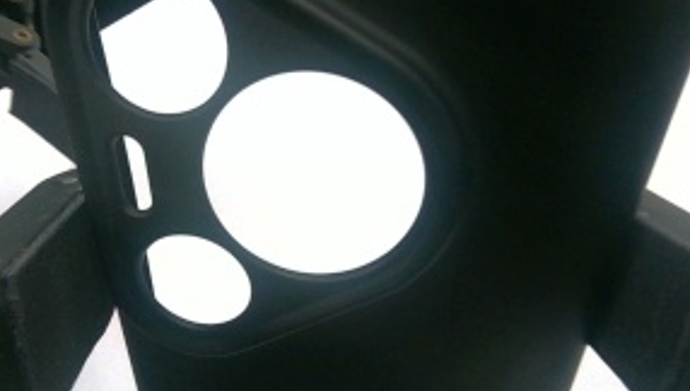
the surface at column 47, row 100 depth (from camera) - 15.5 cm
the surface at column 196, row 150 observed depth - 7.4 cm
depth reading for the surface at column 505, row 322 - 8.6 cm
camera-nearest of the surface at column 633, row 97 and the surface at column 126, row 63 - the surface at column 633, row 97
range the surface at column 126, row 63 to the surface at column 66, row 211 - 37.2 cm
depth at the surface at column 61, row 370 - 7.3 cm
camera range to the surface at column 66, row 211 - 7.4 cm
